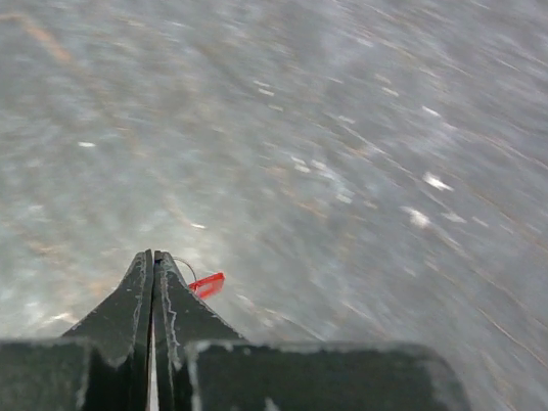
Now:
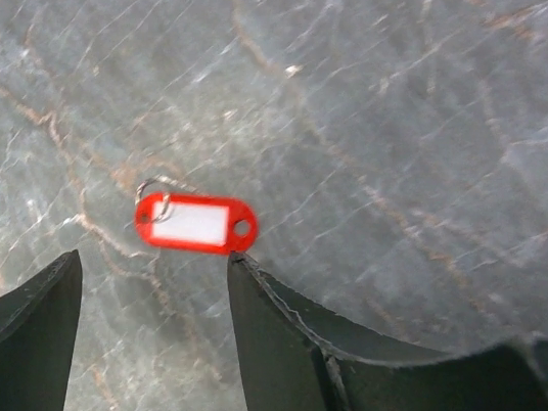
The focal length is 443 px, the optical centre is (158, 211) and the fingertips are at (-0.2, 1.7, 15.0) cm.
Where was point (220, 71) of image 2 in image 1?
[160, 225]
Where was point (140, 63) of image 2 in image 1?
[111, 219]
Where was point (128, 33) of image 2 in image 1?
[104, 200]
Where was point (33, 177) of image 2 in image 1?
[34, 287]
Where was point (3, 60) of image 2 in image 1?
[21, 211]
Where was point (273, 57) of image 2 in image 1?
[189, 219]
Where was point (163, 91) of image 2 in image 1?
[124, 236]
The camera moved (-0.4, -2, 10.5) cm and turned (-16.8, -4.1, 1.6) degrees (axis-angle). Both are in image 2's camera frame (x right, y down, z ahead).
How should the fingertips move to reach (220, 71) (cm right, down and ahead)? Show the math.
In image 1: (160, 225)
Lens distortion: small
Corrected for the turn = (160, 225) rotated by (16.8, 4.1, -1.6) degrees = (191, 92)
Shift in x = 191 - 220 = -29 px
Pixels from centre = 191 - 158 = 33 px
Depth = (focal length × move right - pixels from centre × move ahead) / shift = (443 × (-0.4) - 33 × 10.5) / (-29) = (-177.2 - 346.5) / (-29) = -523.7 / (-29) = 18.1 cm
Right of the camera = (x - centre x) × depth / focal length = (220 - 158) × 18.1 / 443 = 2.5 cm
Down from the camera = (y - centre y) × depth / focal length = (71 - 211) × 18.1 / 443 = -5.7 cm
Offset = (right, down, depth) - fingertips = (2.5, -5.7, 18.1) - (-0.2, 1.7, 15.0) = (2.7, -7.4, 3.1) cm
Would closing now pinch that exact spot? no
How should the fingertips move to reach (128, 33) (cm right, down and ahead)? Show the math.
In image 1: (104, 200)
Lens distortion: small
Corrected for the turn = (104, 200) rotated by (16.8, 4.1, -1.6) degrees = (132, 67)
Shift in y = 67 - 33 = 34 px
Pixels from centre = 67 - 211 = -144 px
Depth = (focal length × move down - pixels from centre × move ahead) / shift = (443 × (-2) - (-144) × 10.5) / 34 = (-886 - (-1512)) / 34 = 626 / 34 = 18.4 cm
Right of the camera = (x - centre x) × depth / focal length = (128 - 158) × 18.4 / 443 = -1.2 cm
Down from the camera = (y - centre y) × depth / focal length = (33 - 211) × 18.4 / 443 = -7.4 cm
Offset = (right, down, depth) - fingertips = (-1.2, -7.4, 18.4) - (-0.2, 1.7, 15.0) = (-1.0, -9.1, 3.4) cm
Would closing now pinch that exact spot? no
